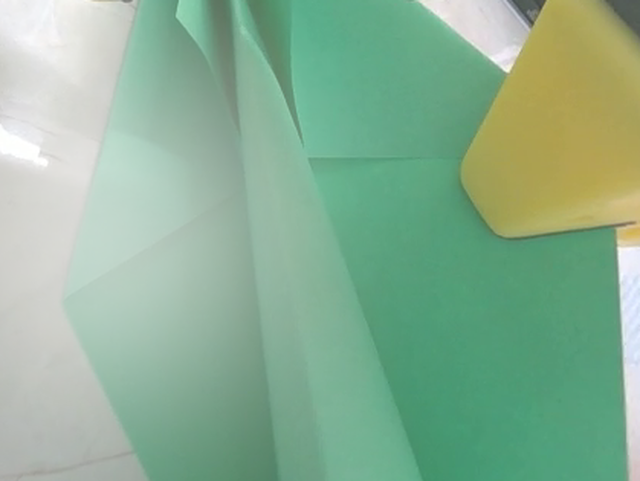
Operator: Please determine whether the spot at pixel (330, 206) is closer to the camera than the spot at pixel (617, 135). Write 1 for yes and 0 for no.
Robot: 0
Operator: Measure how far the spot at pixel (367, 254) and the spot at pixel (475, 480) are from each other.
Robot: 1.6in
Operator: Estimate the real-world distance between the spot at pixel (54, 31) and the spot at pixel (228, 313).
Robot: 2.3in
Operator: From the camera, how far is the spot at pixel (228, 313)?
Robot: 4.1in
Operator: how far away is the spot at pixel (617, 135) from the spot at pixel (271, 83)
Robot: 2.1in
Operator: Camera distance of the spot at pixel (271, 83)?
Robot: 3.9in
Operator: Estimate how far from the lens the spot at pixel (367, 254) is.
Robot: 4.3in
